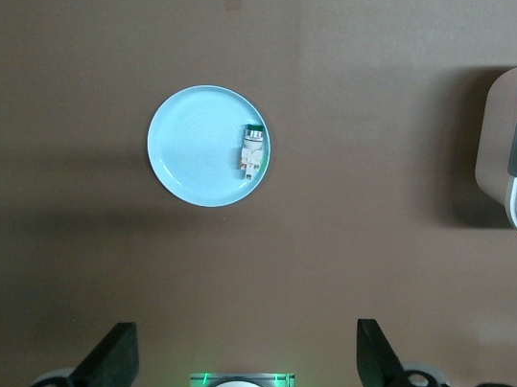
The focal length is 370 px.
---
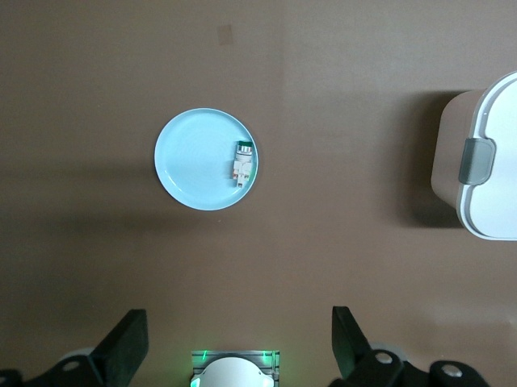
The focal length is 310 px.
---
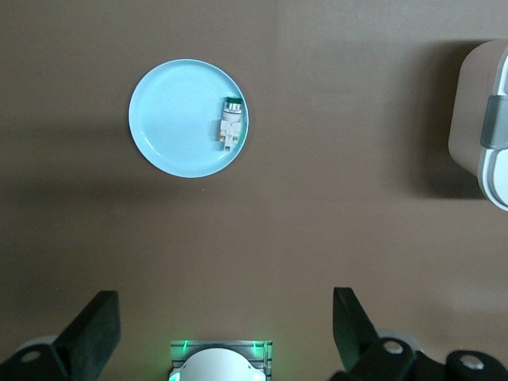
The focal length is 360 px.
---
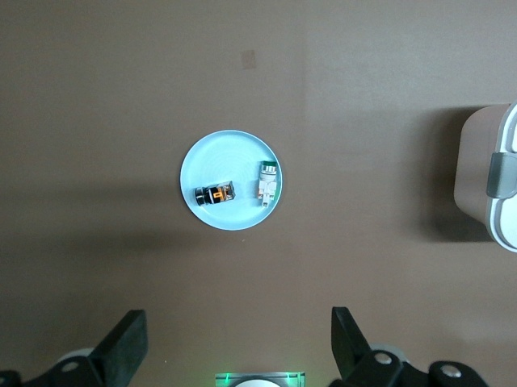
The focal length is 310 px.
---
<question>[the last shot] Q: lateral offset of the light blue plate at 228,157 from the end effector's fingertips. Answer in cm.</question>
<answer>5.1 cm left.</answer>
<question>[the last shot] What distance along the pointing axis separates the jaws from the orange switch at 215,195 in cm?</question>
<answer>~40.3 cm.</answer>
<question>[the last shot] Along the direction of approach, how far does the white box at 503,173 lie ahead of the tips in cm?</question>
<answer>~27.0 cm.</answer>
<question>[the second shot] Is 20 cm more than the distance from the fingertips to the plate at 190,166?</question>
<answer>No.</answer>
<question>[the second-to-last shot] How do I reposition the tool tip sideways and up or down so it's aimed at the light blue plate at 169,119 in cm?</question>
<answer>11.9 cm left, 9.1 cm up.</answer>
